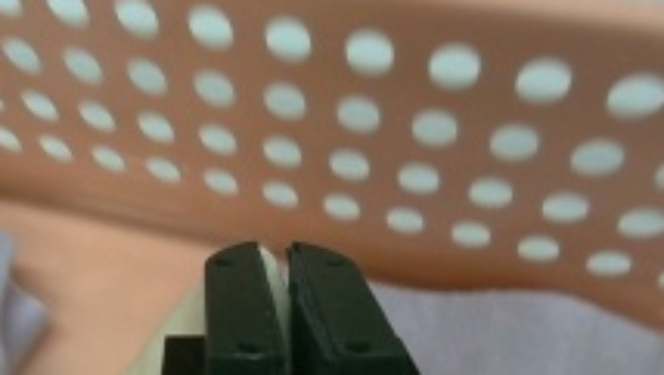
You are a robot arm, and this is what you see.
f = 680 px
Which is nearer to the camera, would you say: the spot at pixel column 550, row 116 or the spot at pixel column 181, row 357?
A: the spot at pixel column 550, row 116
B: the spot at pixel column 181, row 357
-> B
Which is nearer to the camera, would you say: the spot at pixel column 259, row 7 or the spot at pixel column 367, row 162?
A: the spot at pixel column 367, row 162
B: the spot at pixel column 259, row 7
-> B
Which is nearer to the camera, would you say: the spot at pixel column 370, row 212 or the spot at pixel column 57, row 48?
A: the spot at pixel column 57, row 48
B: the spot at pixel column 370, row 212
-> A
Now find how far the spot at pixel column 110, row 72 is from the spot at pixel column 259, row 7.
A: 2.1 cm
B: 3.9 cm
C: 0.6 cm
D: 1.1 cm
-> B
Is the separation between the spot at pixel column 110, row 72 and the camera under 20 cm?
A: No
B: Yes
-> B
